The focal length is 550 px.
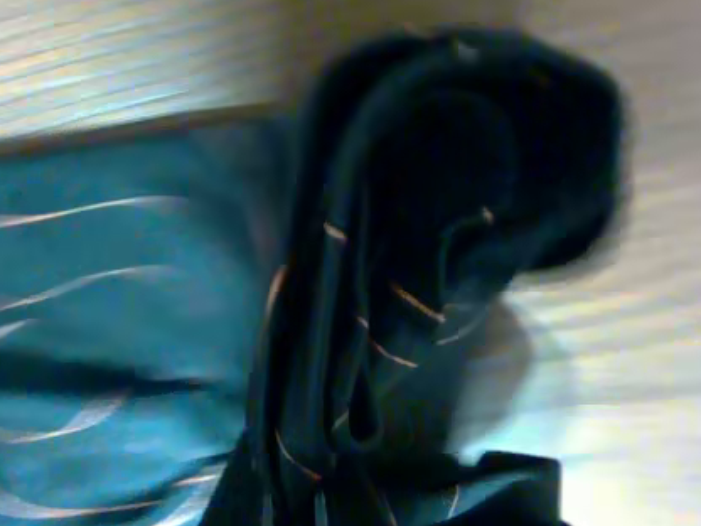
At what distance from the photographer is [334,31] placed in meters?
0.11

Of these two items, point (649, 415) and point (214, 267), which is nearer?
point (214, 267)

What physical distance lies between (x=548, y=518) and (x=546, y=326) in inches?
2.22

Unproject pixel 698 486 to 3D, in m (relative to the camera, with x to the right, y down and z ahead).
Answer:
(0.092, 0.060, 0.155)

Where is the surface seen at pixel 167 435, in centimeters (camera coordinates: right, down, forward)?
(-4.9, 4.6, 14.1)

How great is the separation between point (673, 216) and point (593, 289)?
2.2cm

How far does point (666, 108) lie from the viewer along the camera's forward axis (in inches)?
4.59

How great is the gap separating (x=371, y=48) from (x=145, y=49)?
0.05 m

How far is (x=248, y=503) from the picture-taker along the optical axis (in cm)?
6.9

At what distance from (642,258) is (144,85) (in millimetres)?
115

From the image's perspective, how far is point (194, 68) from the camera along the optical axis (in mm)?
109

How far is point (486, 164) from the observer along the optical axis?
0.11 metres

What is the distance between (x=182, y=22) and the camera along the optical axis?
0.11 metres

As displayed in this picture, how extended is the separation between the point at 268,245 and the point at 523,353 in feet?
0.22

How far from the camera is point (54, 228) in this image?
120mm

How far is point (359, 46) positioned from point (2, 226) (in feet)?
0.30

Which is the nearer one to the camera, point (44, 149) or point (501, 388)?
point (44, 149)

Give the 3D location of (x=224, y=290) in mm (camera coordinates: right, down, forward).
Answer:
(-30, 7, 126)

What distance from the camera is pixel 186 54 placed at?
0.11 meters

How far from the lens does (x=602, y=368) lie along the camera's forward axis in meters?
0.14
